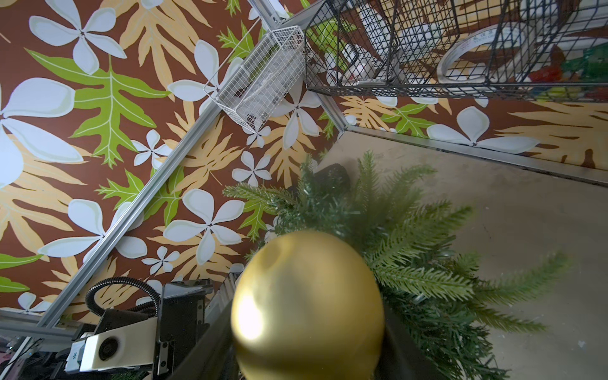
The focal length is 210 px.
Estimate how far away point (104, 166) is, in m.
0.55
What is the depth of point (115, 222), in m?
0.59
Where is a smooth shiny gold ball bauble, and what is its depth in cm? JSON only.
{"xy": [307, 317], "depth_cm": 6.9}
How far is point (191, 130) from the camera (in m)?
0.61
